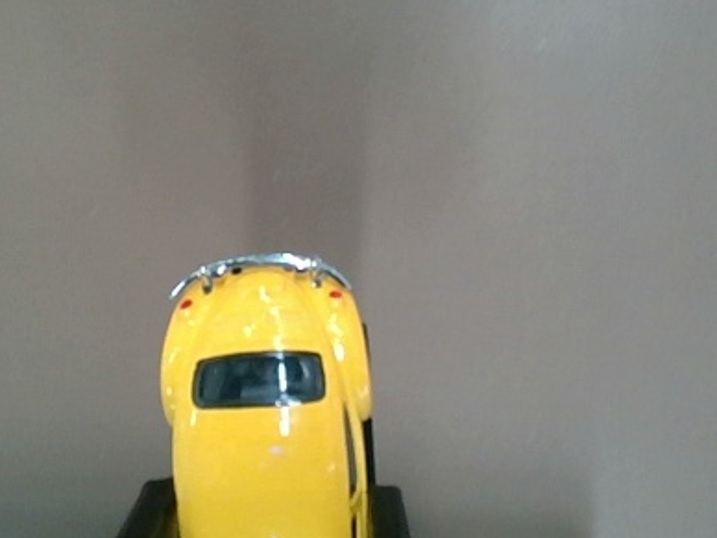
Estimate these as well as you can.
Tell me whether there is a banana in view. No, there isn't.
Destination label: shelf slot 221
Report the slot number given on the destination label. The destination is slot 221.
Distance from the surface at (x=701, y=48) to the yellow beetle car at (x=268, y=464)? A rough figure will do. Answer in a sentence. The yellow beetle car at (x=268, y=464) and the surface at (x=701, y=48) sit about 0.24 m from each other.
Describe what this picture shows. A shiny yellow toy car with a dark window and a silver bumper is at the bottom of the view, between two black gripper fingers, against a plain greyish surface.
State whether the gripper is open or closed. Closed around an object.
